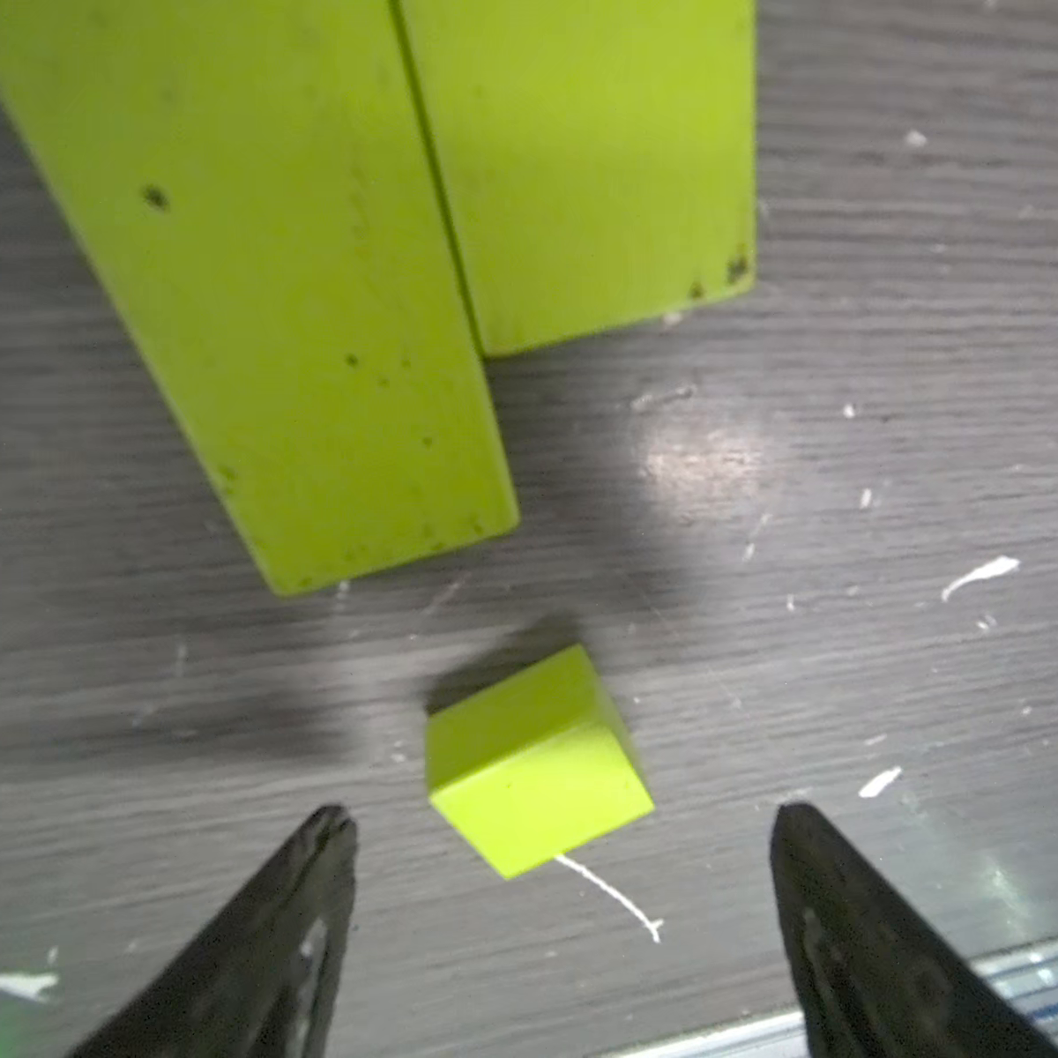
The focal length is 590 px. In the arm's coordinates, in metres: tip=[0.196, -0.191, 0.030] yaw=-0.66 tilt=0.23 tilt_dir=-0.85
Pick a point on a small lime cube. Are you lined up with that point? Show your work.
Small lime cube: at (535, 759)
Spot straight below the gripper: (549, 828)
Gap right in the image ≈ -0.002 m
Gap up in the image ≈ 0.015 m
Image right, in the arm's axes = (cos(yaw), sin(yaw)) = (cos(-0.66), sin(-0.66)) = (0.790, -0.613)
Image up, in the arm's axes = (-sin(yaw), cos(yaw)) = (0.613, 0.790)
Move = gap right × image right + gap up × image up = -0.002 × (0.790, -0.613) + 0.015 × (0.613, 0.790) = (0.008, 0.013) m
Target = tip + move = (0.196, -0.191) + (0.008, 0.013) = (0.204, -0.178) m
Length of the move = √(0.008² + 0.013²) = 0.015 m
Lined up (within 0.02 m)? 0.015 < 0.02, so yes
